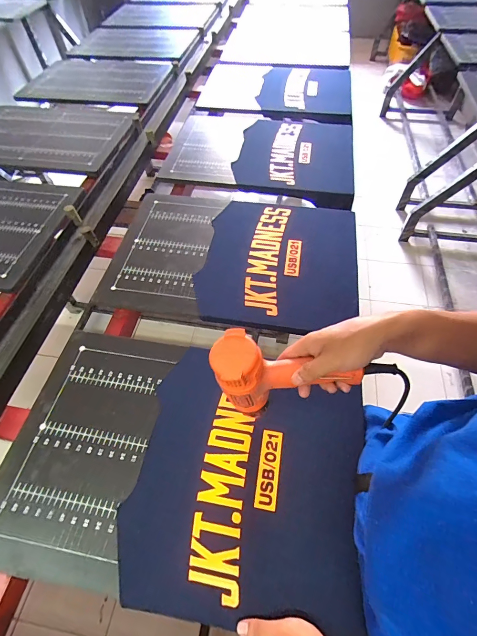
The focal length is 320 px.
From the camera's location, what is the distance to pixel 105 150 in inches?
42.56

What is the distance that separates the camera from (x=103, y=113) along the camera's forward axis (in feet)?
4.21

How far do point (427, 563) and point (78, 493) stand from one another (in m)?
0.49

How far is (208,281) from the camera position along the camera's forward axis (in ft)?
2.47

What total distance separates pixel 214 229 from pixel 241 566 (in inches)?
28.86

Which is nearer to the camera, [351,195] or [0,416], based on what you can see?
[0,416]

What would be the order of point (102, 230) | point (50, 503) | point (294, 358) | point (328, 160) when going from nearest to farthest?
1. point (294, 358)
2. point (50, 503)
3. point (102, 230)
4. point (328, 160)

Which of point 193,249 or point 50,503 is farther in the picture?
point 193,249

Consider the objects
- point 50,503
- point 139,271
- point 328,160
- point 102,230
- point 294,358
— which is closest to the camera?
point 294,358

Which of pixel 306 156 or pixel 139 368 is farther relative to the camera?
pixel 306 156

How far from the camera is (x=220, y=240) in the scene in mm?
833

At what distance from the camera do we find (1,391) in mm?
623

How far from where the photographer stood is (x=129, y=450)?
1.775 feet

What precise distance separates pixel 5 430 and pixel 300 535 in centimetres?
56.3

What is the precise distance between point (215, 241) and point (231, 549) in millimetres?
659

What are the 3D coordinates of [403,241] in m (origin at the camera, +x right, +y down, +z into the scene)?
(1.081, -0.498, 2.065)

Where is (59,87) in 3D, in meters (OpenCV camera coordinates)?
(-0.880, -1.139, 1.555)

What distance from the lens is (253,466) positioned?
1.720 feet

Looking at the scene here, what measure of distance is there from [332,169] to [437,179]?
1854mm

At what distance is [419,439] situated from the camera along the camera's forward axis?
356 mm

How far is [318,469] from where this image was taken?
20.84 inches

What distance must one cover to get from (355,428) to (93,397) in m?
0.49

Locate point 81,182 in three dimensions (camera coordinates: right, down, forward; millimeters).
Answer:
(-520, -449, 1048)
